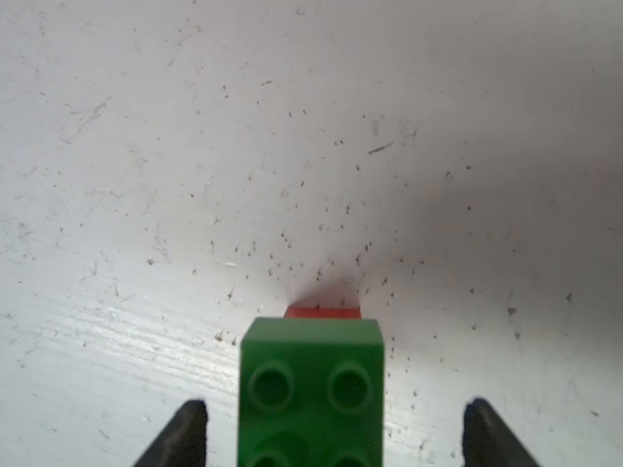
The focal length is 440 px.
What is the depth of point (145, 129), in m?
0.193
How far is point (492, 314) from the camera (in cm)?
19.0
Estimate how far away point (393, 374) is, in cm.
18.8
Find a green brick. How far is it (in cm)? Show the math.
Position in the image: (311, 363)
Opposite edges: (238, 442), (381, 445)
Size in the image = √((381 - 238)² + (445 - 442)²) = 143 px
Real size ≈ 2.9 cm
Depth = focal length × real size / size in the image = 440 × 2.9 / 143 = 8.9 cm
